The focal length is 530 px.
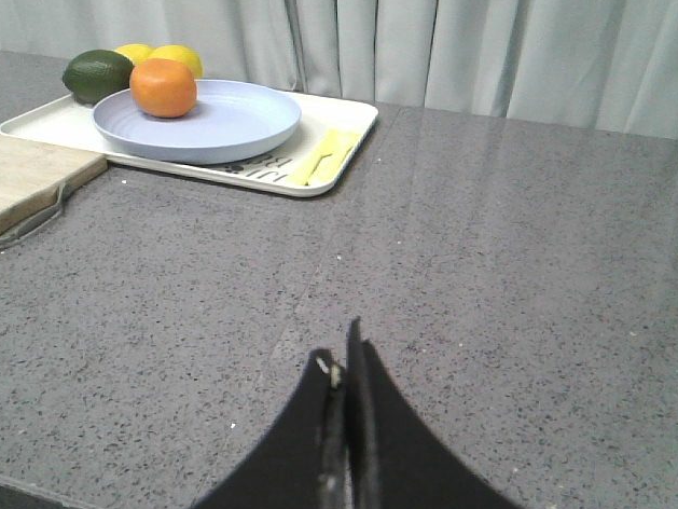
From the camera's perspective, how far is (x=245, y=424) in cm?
28.7

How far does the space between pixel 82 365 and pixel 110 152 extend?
307 mm

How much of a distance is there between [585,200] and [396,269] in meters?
0.239

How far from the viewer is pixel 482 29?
68.2 cm

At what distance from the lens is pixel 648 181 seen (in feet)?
1.880

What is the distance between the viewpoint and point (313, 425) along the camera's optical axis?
0.082 metres

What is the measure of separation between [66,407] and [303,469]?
0.880ft

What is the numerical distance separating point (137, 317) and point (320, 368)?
283 mm

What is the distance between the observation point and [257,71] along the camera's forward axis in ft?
2.601

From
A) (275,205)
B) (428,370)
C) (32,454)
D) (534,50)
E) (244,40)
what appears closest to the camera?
(32,454)

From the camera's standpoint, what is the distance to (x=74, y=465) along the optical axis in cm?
26.3

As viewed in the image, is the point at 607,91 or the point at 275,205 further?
the point at 607,91

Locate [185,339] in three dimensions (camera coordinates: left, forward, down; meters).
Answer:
(0.097, 0.338, 0.054)

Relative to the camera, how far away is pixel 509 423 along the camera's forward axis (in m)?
0.298

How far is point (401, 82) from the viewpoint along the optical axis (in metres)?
0.735

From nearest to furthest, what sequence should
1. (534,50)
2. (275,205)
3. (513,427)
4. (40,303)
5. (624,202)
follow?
(513,427)
(40,303)
(275,205)
(624,202)
(534,50)

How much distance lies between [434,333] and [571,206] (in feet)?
0.815

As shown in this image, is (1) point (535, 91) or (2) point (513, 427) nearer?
(2) point (513, 427)

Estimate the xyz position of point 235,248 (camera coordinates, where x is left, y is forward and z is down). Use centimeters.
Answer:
(8.3, 42.3, -0.5)

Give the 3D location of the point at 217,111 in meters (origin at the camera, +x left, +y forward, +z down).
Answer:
(0.154, 0.668, -0.181)

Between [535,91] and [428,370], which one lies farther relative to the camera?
[535,91]

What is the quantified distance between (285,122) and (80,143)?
0.733 ft

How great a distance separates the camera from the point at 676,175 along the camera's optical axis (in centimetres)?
59.0
